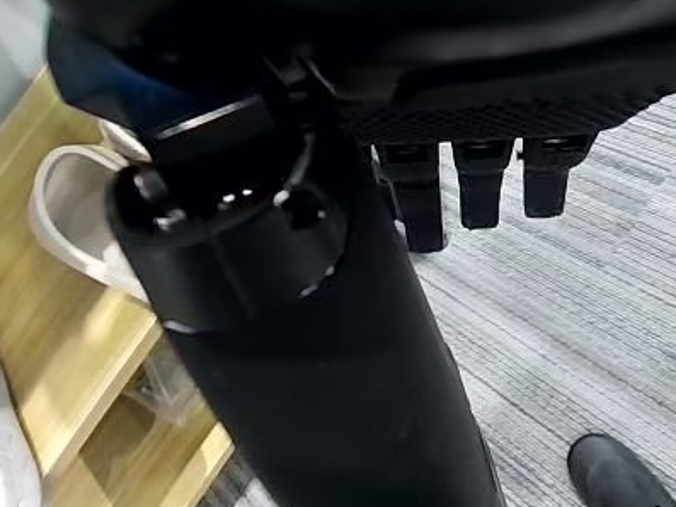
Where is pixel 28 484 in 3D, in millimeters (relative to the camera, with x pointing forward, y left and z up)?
(420, 227, -172)

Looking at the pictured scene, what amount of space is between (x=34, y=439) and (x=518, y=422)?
0.47m

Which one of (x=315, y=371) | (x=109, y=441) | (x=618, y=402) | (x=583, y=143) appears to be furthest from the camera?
(x=109, y=441)

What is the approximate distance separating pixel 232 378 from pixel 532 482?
0.59m

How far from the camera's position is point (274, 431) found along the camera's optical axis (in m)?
0.07

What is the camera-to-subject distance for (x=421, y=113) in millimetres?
60

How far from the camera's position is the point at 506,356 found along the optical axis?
61.1cm

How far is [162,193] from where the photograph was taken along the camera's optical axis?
6.5 cm

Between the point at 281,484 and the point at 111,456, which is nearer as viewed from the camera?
the point at 281,484

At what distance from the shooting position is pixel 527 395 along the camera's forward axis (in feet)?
1.91

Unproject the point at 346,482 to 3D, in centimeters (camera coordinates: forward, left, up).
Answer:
(7.2, -0.1, -3.2)

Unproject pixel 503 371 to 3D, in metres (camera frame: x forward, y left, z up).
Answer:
(0.607, -0.203, -0.145)

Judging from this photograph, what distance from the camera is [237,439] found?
74mm

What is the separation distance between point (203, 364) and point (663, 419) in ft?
1.96

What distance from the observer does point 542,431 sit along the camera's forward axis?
0.56m

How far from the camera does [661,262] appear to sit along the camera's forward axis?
0.56m

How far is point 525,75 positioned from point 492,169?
80mm

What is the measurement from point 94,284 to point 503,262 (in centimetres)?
45.6

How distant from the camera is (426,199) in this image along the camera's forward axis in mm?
140

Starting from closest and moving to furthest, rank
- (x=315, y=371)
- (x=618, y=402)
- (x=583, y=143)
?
(x=315, y=371) < (x=583, y=143) < (x=618, y=402)

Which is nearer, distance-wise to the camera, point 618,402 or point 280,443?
point 280,443

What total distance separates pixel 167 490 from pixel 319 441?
26.31 inches

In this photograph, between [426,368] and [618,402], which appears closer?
[426,368]
